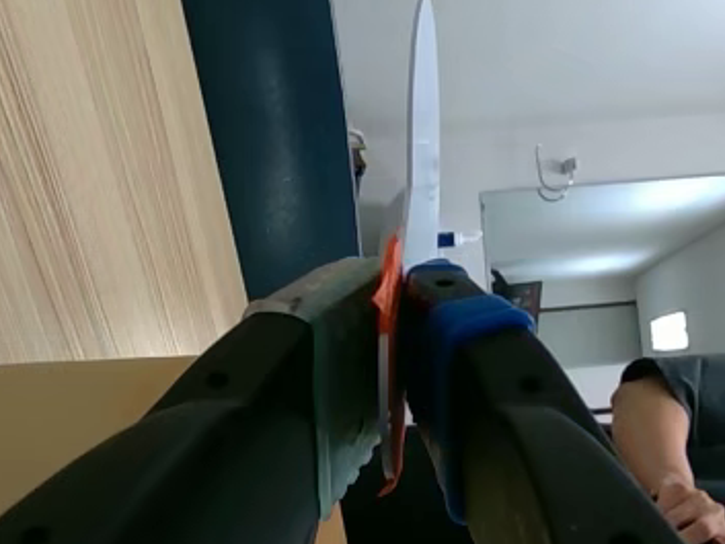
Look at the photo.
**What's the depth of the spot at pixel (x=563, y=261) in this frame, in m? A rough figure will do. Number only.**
3.4

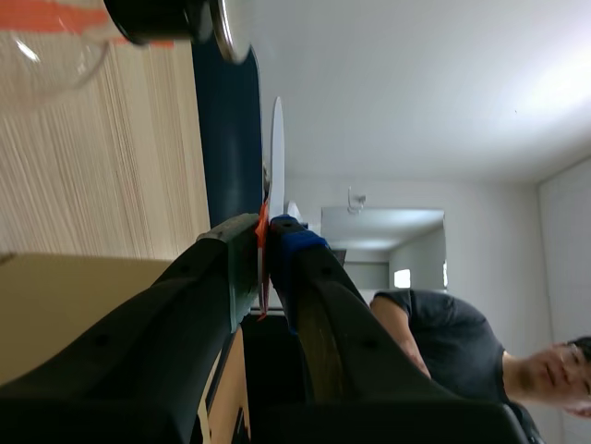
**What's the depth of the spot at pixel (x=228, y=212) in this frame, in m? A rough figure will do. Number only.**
0.6

